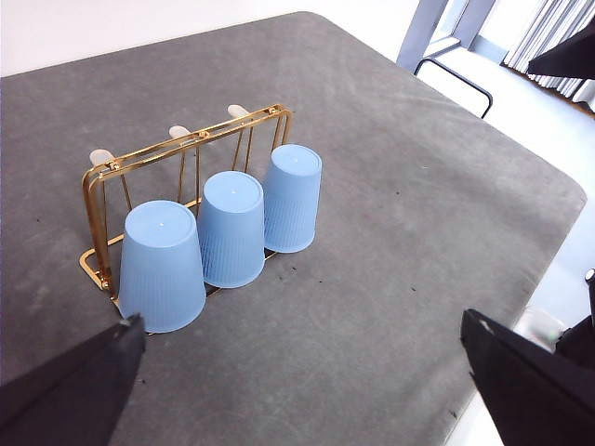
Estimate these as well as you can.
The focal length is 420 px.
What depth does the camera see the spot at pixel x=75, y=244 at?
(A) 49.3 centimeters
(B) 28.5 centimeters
(A)

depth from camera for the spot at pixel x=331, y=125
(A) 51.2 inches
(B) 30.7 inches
(B)

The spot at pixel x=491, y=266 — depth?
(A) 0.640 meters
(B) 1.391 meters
(A)

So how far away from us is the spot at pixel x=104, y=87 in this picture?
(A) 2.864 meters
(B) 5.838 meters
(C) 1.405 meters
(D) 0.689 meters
(D)

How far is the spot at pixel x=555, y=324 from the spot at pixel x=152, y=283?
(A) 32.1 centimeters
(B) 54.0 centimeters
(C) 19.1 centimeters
(B)

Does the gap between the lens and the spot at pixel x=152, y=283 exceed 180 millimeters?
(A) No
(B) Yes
(B)

